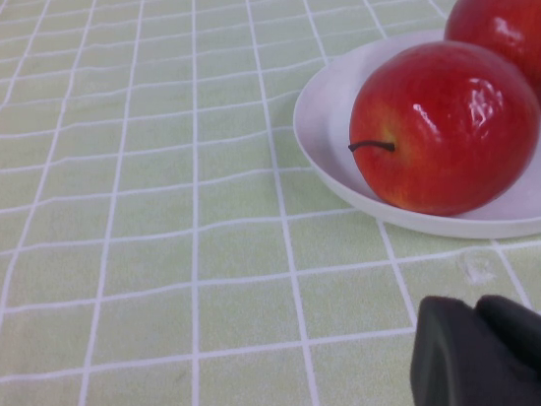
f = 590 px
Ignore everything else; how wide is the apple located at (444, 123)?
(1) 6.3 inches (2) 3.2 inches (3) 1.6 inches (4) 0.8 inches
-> 2
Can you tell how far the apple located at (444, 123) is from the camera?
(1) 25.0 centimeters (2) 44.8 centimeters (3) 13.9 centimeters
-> 1
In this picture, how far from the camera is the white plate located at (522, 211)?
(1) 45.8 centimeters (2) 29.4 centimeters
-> 2
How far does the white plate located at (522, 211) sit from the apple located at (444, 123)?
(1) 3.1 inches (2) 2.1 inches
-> 1
